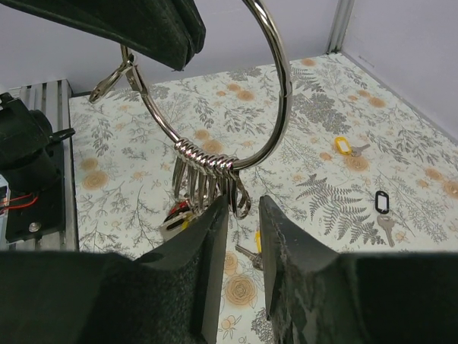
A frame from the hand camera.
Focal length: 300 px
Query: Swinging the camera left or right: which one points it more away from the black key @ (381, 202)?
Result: left
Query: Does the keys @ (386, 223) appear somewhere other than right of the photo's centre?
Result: no
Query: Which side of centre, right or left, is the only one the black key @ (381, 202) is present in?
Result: right
